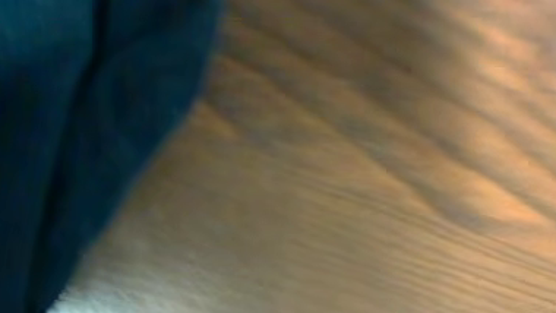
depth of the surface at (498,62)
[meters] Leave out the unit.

0.172

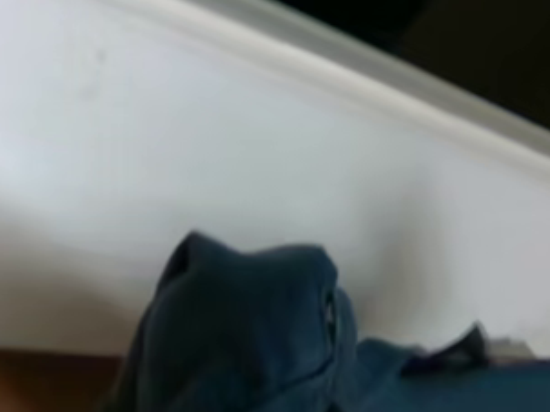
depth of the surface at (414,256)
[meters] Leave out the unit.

0.614

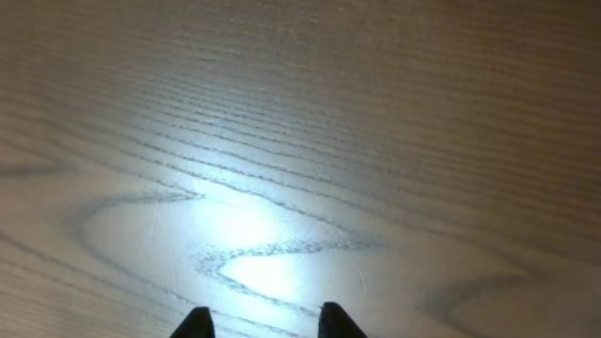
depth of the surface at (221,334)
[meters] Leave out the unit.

0.293

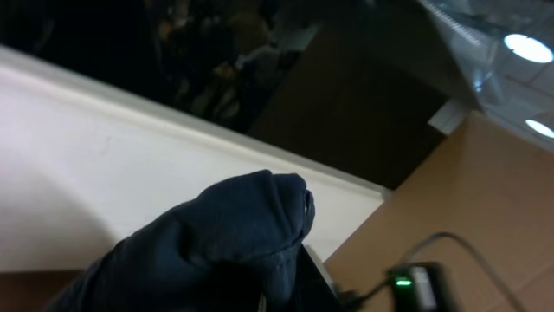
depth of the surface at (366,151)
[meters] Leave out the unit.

0.864

